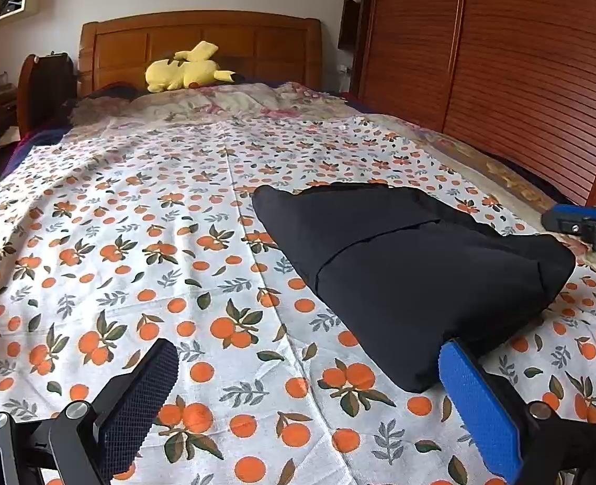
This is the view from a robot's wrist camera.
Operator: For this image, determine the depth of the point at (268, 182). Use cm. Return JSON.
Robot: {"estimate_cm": 62.2}
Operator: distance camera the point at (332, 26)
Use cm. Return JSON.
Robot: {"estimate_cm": 184.2}
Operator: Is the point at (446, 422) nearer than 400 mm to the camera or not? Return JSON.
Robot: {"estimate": true}
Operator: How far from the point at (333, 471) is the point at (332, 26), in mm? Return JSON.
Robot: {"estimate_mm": 2343}
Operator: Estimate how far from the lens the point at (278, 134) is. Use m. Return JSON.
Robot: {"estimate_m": 0.945}
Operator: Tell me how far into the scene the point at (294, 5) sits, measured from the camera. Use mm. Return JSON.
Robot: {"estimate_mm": 1688}
